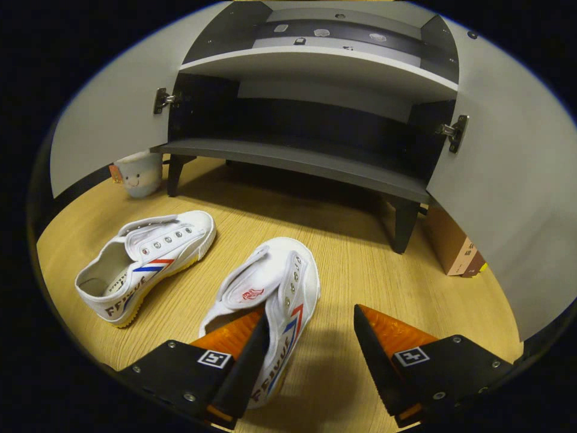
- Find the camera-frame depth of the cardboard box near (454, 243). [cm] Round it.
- 23 centimetres.
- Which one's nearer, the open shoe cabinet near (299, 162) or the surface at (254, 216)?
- The open shoe cabinet near (299, 162).
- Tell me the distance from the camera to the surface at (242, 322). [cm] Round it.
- 11 centimetres.
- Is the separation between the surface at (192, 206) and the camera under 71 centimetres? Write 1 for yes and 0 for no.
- 1
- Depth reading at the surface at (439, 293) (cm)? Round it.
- 21 centimetres.
